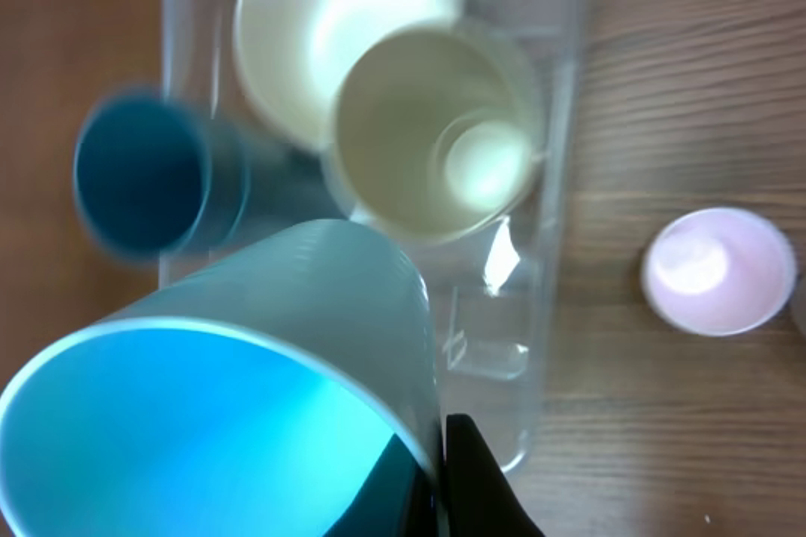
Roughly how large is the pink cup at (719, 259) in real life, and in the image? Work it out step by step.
Real span ≈ 7.6 cm
Edge pixels: (719, 208), (719, 334)
Apparent span = 334 − 208 = 126 px
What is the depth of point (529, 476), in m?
0.418
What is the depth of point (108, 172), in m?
0.278
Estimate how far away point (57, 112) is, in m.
0.551
